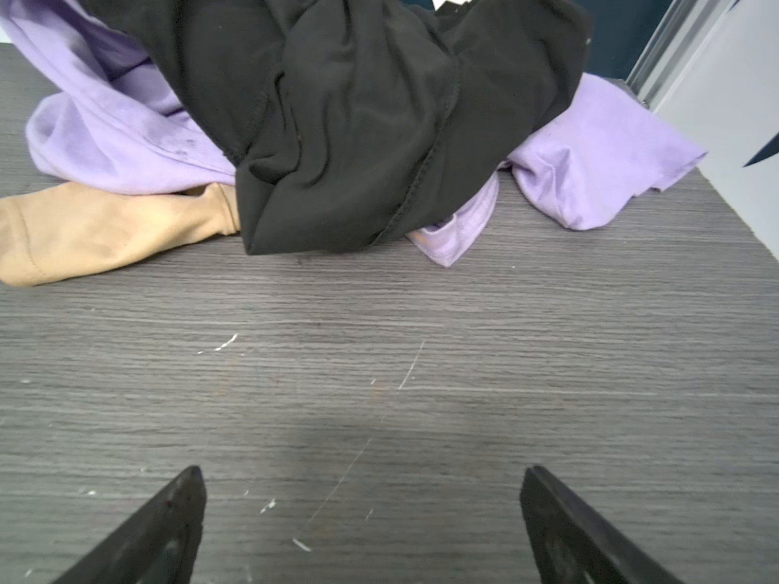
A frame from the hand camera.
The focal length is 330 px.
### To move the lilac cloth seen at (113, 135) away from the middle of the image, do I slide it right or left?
left

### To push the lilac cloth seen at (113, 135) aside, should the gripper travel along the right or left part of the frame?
left

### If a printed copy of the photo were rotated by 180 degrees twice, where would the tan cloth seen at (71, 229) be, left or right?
left

